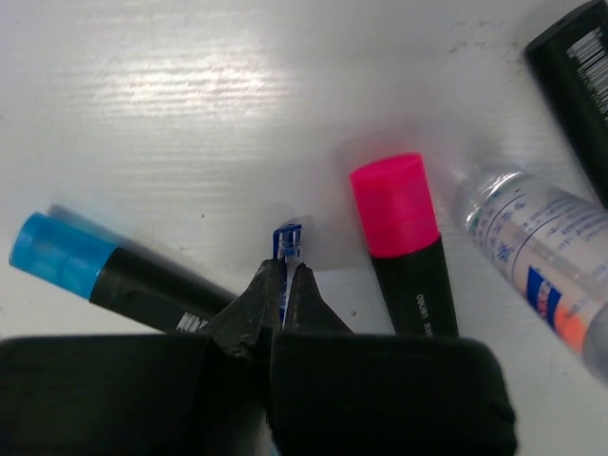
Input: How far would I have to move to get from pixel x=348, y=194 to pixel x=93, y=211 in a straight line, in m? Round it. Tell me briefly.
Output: The distance from pixel x=348, y=194 to pixel x=93, y=211 is 0.10 meters.
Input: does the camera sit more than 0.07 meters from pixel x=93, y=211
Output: yes
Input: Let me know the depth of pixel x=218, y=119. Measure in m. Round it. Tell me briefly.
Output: In camera coordinates, pixel x=218, y=119 has a depth of 0.13 meters.
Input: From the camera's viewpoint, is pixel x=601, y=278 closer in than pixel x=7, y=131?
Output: yes
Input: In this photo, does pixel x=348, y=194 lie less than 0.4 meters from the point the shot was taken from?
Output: yes
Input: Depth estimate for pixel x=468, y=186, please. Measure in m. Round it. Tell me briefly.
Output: From the lens, pixel x=468, y=186 is about 0.14 meters away.
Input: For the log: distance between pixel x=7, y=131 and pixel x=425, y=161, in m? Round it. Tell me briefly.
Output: The segment joining pixel x=7, y=131 and pixel x=425, y=161 has a length of 0.15 meters.
